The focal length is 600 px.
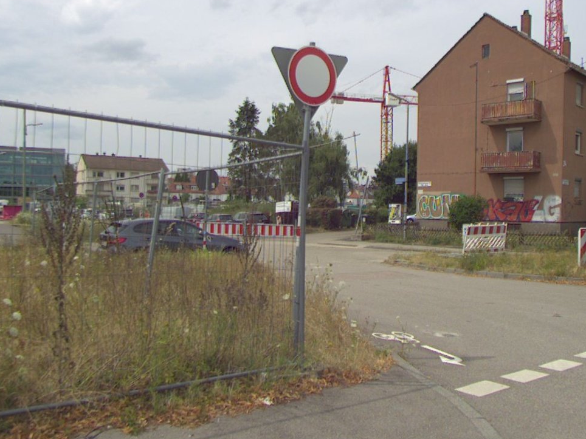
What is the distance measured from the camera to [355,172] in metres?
61.8

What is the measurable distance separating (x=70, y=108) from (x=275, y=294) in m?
4.19

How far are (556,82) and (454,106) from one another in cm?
621

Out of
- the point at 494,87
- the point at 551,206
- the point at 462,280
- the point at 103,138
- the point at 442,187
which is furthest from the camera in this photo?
the point at 442,187

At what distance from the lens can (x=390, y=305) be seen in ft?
34.1

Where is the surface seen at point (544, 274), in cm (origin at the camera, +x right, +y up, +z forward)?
(617, -131, 1474)

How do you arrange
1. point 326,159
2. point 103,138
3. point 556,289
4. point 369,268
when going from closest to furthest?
1. point 103,138
2. point 556,289
3. point 369,268
4. point 326,159

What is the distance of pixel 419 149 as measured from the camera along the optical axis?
3932 cm

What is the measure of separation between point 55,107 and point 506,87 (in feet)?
116

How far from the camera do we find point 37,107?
12.0 feet

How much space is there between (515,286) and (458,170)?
2543cm

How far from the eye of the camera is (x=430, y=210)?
38912mm

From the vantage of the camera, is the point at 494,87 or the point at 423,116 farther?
the point at 423,116

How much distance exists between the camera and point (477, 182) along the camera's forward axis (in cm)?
3666

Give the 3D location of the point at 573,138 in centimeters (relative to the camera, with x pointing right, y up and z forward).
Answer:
(1585, 443, 3389)

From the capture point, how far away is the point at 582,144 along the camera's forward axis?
35600 mm

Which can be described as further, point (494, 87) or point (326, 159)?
point (326, 159)

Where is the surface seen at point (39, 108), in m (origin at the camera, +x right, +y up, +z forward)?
(-1.52, 0.64, 3.63)

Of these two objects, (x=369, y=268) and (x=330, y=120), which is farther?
(x=330, y=120)

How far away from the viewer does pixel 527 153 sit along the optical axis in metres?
33.5

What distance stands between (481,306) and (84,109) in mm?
8147

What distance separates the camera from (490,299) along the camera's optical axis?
11.2 m

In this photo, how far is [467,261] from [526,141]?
20.8m
